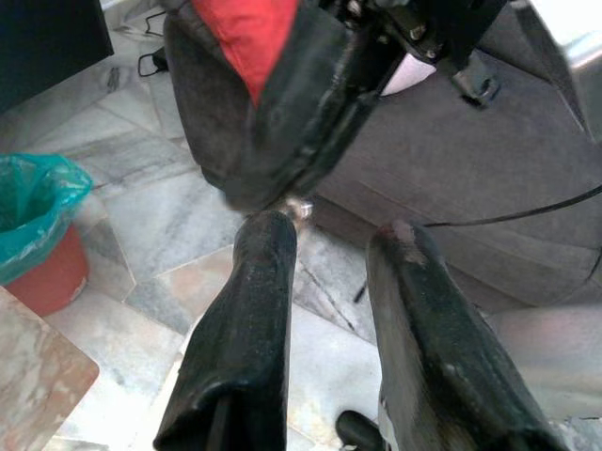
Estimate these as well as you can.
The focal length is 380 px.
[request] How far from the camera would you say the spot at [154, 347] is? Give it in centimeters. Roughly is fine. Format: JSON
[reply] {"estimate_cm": 83}
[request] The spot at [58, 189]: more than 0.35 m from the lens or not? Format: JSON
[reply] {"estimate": true}
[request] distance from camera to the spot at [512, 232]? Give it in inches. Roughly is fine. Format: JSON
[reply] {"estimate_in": 27}
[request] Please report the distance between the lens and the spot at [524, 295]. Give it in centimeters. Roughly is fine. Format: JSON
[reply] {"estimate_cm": 77}
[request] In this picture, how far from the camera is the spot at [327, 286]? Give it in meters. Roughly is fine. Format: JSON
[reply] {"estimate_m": 0.98}
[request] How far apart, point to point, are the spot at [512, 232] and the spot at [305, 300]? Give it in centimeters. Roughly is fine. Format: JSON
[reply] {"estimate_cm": 50}
